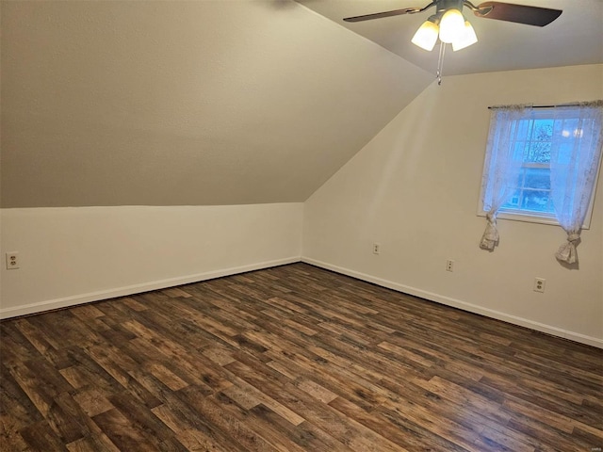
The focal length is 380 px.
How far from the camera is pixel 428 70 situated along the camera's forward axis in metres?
3.43

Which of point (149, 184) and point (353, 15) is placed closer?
point (353, 15)

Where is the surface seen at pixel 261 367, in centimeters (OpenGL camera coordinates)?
(-26, -91, -246)

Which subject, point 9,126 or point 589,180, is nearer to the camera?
point 9,126

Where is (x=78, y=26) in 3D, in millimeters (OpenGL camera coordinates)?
(-1065, 952, -1831)

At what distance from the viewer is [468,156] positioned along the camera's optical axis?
3584 mm

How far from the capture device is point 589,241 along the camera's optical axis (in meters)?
3.02

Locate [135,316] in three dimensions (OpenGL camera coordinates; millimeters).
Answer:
(-1333, -729, -3072)

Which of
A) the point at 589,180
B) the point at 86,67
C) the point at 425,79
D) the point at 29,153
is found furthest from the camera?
the point at 425,79

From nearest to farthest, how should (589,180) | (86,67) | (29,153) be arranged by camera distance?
(86,67) < (29,153) < (589,180)

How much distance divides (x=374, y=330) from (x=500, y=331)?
3.64 ft

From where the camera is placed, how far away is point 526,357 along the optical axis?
284 centimetres

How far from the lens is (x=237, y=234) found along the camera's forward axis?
4.38 meters

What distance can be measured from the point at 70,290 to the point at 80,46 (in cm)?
208

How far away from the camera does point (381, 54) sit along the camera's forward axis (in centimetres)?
292

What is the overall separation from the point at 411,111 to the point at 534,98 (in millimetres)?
1111

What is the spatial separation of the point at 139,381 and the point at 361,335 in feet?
5.33

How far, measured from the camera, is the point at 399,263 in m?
4.16

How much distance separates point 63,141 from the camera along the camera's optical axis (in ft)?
8.09

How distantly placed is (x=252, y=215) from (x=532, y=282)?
2901 millimetres

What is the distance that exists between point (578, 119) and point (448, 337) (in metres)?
1.99

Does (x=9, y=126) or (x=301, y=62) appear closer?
(x=9, y=126)

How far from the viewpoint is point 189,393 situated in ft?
7.02
